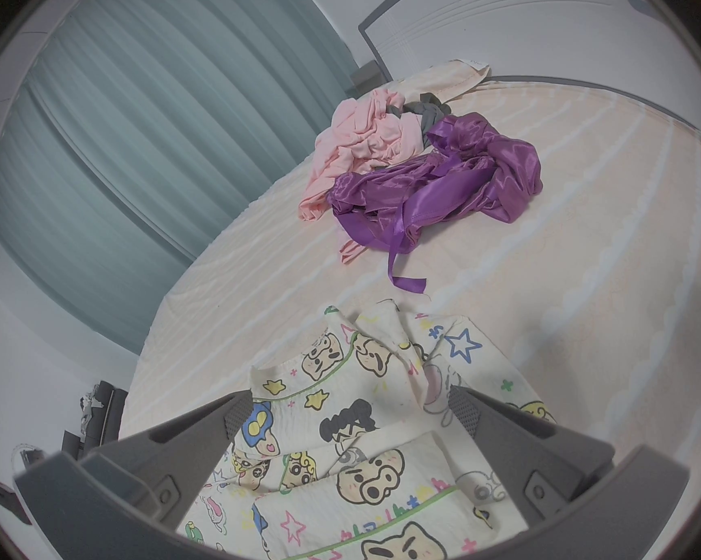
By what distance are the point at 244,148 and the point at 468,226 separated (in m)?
1.405

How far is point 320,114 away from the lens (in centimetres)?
117.3

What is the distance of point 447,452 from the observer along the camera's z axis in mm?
100

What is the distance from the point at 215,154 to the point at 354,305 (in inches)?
56.10

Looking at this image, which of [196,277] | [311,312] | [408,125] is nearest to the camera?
[311,312]

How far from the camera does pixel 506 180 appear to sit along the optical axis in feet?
0.508

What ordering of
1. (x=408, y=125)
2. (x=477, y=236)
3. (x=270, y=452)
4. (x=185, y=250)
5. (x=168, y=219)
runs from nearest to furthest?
(x=270, y=452) < (x=477, y=236) < (x=408, y=125) < (x=168, y=219) < (x=185, y=250)

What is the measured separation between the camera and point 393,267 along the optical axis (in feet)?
0.757

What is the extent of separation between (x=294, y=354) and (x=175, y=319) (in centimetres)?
72.7

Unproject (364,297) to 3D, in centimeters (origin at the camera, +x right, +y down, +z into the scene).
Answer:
(1.5, 1.8, 22.6)

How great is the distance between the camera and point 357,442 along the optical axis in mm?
131

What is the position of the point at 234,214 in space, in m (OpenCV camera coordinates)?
(-0.796, -0.454, 1.296)

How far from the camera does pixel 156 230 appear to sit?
3.703 ft

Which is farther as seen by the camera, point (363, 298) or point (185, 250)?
point (185, 250)

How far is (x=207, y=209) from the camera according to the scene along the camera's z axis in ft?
3.958

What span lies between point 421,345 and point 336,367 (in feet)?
0.254

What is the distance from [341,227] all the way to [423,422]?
264mm

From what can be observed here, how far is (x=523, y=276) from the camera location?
0.146 meters

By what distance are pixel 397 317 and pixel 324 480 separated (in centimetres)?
13.7

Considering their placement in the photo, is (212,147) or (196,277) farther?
(212,147)

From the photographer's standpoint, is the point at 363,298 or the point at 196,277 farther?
the point at 196,277

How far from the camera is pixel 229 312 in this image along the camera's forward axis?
1.263 feet

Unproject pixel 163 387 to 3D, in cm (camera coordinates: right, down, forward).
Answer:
(-49.0, 27.7, 38.8)
